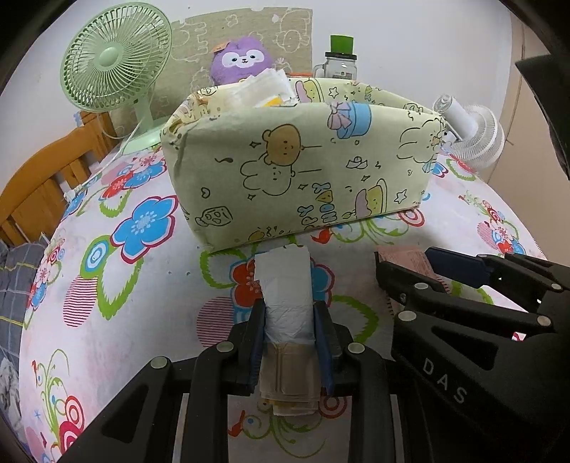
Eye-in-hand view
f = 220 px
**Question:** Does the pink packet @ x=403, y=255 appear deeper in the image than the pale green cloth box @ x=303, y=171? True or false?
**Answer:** true

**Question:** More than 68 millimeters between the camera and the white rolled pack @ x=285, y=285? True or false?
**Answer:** true

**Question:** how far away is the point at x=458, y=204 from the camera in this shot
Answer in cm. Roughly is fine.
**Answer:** 20 centimeters

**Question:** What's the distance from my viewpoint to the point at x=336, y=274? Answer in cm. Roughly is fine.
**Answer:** 15 centimeters

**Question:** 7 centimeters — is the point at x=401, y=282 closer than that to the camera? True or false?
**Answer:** false

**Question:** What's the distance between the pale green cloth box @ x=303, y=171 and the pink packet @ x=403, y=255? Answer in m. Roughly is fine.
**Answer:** 0.09 meters

